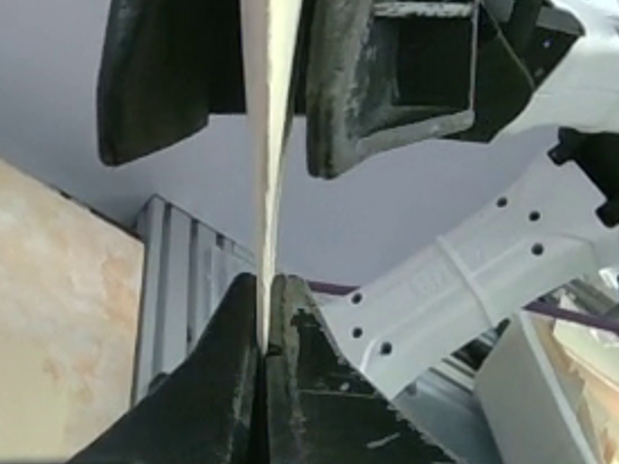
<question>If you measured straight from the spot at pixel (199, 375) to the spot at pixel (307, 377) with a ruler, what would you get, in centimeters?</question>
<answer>1.2 cm</answer>
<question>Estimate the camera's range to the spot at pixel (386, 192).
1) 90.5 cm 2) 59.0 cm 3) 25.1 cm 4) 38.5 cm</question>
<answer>1</answer>
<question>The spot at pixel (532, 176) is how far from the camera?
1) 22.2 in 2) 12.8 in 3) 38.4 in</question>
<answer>1</answer>
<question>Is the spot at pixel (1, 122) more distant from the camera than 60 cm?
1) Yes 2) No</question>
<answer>1</answer>
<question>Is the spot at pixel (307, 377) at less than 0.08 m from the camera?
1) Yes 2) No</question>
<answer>2</answer>
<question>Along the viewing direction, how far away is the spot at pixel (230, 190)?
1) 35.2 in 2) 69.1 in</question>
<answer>1</answer>
